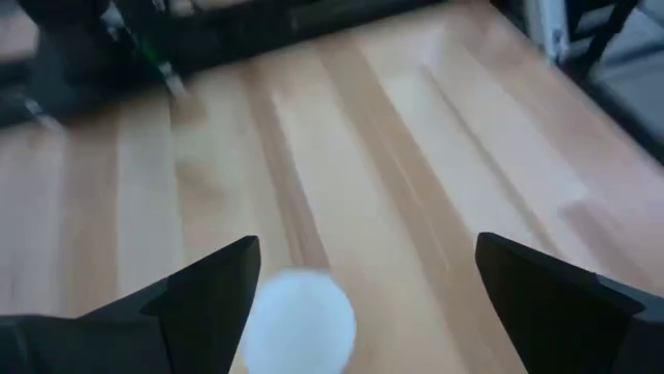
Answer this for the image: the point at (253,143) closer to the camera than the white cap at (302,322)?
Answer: No.
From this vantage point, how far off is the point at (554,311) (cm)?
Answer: 7.2 centimeters, roughly.
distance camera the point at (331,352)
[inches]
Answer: 5.4 inches.
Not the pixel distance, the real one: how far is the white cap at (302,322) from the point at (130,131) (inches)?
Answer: Close to 10.2 inches.
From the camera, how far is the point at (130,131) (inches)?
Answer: 11.9 inches, roughly.
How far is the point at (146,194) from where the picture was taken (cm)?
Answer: Somewhere near 26.2 centimeters.
